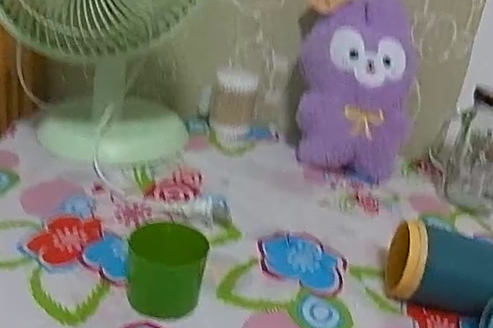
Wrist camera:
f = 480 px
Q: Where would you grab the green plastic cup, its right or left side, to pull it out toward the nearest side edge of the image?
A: Left.
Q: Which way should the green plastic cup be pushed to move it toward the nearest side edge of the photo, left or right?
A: Left.
